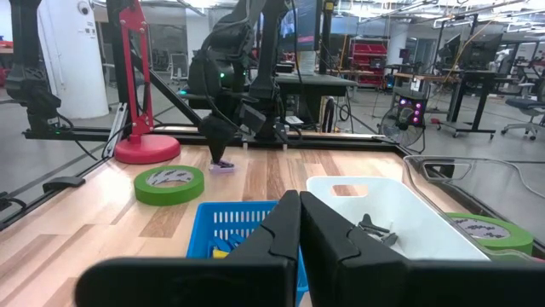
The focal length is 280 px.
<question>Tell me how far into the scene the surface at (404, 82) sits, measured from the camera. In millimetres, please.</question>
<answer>Its depth is about 3938 mm.</answer>
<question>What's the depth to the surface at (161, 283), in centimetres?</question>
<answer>I'd say 3.5 cm.</answer>
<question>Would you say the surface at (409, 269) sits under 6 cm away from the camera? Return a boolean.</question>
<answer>true</answer>
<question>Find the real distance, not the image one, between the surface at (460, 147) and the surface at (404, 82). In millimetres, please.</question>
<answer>Looks like 1225 mm.</answer>
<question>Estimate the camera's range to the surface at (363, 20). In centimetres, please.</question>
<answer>I'd say 401.8 cm.</answer>
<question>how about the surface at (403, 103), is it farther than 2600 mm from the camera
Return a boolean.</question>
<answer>true</answer>
